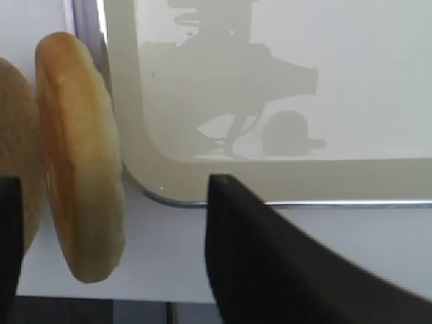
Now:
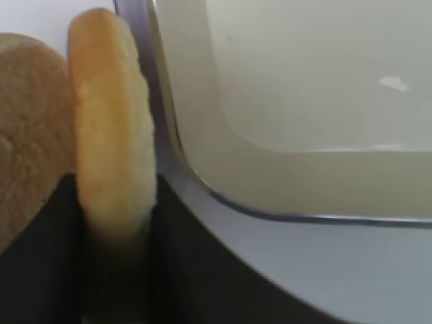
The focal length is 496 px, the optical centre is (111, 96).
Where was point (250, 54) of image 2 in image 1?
[166, 86]
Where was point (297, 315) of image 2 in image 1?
on the gripper
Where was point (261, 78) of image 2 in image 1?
[174, 105]
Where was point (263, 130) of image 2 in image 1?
[174, 145]
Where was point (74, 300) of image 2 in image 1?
on the gripper
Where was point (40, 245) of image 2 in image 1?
on the gripper
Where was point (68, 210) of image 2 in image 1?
on the gripper
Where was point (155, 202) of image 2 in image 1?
on the gripper
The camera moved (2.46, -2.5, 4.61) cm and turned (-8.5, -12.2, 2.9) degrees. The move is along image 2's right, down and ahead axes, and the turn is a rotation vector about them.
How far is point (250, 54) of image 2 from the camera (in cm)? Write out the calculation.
In image 1: (166, 86)
Lens distortion: small
With the camera's turn undone = (166, 86) rotated by (8.5, 12.2, -2.9) degrees = (277, 3)
Parallax in y = 3 - 54 = -51 px
Pixels from centre = 3 - 96 = -93 px
Depth = (focal length × move down - pixels from centre × move ahead) / parallax = (496 × (-2.5) - (-93) × 4.61) / (-51) = (-1240 - (-428.73)) / (-51) = -811.27 / (-51) = 15.9 cm
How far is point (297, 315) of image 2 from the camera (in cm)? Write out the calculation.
In image 1: it moves with the camera, so can't triangulate
Estimated depth ≈ 6.2 cm
